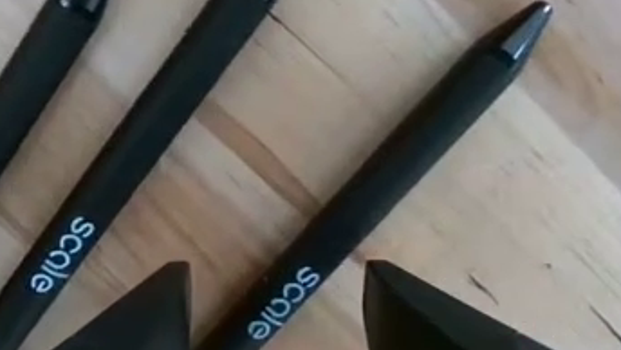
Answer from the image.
The camera's distance to the spot at pixel (18,293) comes out to 11 cm.
The distance from the spot at pixel (18,293) to the spot at pixel (342,89) is 8 cm.
The camera's distance to the spot at pixel (64,94) comes out to 11 cm.
